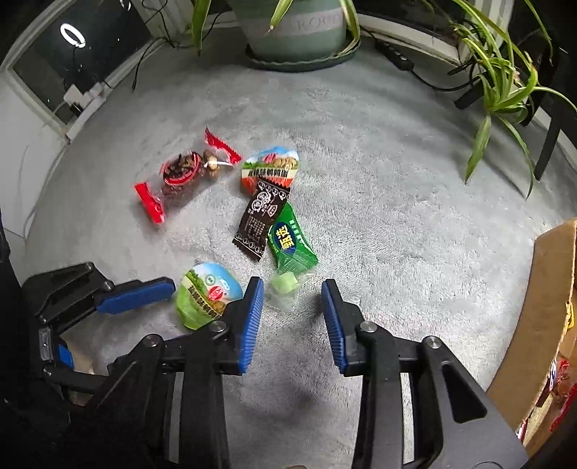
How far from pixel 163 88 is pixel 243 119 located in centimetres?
20.9

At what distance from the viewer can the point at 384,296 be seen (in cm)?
12.6

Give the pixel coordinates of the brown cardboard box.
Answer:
(544,307)

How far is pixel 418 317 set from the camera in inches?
4.61

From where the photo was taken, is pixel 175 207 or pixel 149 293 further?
pixel 175 207

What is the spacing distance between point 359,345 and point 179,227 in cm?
15.8

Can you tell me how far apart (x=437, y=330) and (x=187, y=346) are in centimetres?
14.5

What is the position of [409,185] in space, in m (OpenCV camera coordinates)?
(0.090, -0.032, 0.147)

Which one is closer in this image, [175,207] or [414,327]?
[414,327]

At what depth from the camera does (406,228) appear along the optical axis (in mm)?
138

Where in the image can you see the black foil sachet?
(261,220)

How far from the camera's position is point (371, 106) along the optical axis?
0.176 m

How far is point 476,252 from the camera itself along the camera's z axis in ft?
0.397

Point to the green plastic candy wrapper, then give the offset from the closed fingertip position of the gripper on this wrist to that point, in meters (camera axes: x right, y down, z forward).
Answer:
(292, 245), offset (0.001, -0.025, 0.011)

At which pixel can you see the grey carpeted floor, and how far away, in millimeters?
(396, 180), 150 millimeters

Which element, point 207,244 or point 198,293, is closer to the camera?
point 198,293

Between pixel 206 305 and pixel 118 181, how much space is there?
20.3cm

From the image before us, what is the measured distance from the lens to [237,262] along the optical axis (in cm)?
15.0

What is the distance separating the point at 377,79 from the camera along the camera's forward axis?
0.188m

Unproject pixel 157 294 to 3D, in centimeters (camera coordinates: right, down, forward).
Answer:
(-8.9, 4.5, 12.6)

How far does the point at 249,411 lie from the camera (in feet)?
0.372
